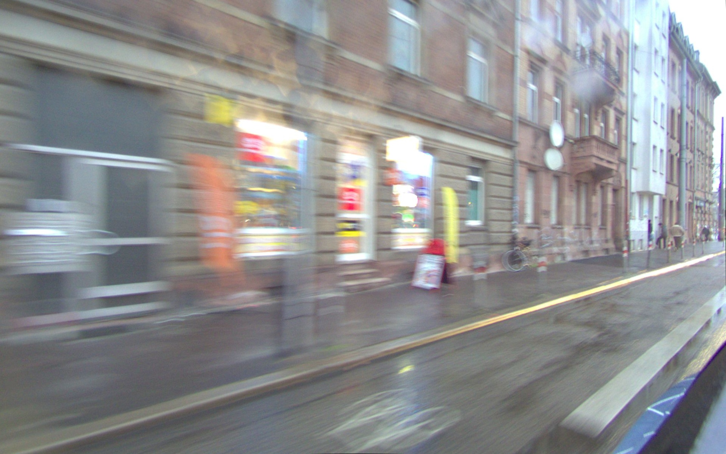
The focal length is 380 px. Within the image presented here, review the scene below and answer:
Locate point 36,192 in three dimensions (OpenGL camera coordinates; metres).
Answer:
(-4.18, 0.37, -4.87)

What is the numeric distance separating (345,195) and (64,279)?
16.7 ft

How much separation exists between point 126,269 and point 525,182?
12.0m

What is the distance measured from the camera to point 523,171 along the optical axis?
12861 mm

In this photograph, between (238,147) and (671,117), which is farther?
(671,117)

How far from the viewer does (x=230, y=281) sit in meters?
6.11

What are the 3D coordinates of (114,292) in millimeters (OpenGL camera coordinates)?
(-3492, -965, -5371)

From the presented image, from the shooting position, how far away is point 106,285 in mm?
5347

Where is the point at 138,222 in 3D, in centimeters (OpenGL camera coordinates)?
(-327, 0, -560)

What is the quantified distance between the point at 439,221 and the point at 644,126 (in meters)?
19.3

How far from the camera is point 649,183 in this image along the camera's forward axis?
70.4 feet

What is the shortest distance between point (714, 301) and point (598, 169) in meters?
11.0

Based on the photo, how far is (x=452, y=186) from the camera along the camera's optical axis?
401 inches

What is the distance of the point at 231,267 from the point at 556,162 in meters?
12.6

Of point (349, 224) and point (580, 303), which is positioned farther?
point (580, 303)

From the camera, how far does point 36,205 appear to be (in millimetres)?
4857

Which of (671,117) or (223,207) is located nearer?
(223,207)

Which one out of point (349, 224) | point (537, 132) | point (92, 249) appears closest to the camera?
point (92, 249)

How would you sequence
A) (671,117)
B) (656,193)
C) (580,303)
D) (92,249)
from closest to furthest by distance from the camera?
(92,249)
(580,303)
(656,193)
(671,117)

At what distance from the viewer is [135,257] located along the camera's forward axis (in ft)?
18.3

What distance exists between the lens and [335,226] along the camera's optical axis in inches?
301

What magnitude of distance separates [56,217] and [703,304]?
11160mm

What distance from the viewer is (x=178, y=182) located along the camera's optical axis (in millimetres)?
5760
